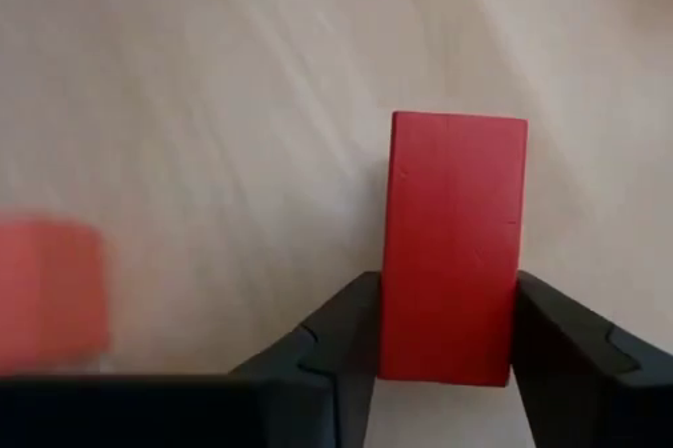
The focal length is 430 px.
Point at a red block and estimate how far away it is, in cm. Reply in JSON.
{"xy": [456, 154], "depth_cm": 9.5}
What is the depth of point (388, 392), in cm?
12.0
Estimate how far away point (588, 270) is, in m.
0.138
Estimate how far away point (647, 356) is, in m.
0.063
